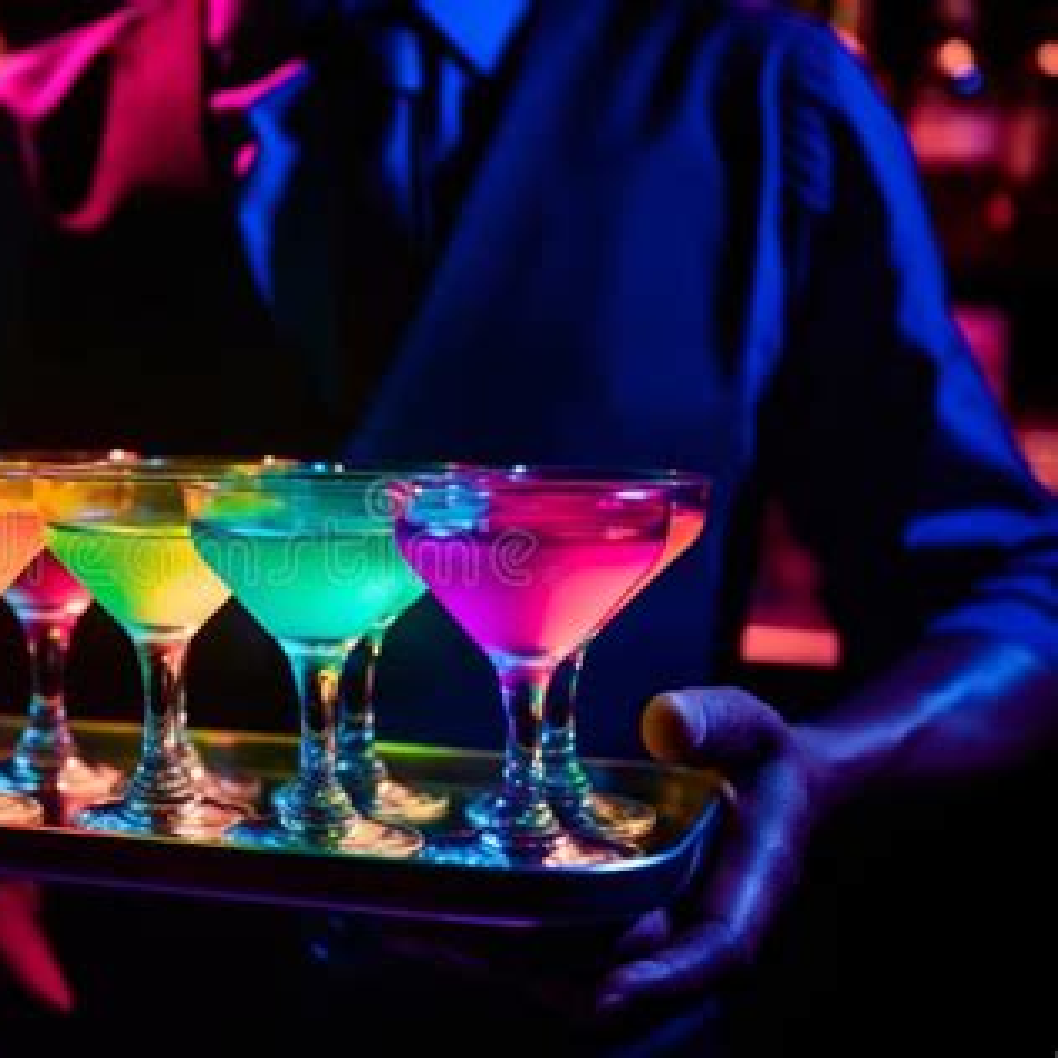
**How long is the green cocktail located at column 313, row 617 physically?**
I'd put the green cocktail located at column 313, row 617 at 142 mm.

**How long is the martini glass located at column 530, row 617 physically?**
I'd put the martini glass located at column 530, row 617 at 141 mm.

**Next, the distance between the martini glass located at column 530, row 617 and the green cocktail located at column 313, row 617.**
roughly 89 mm

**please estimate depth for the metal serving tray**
Close to 1015 mm.

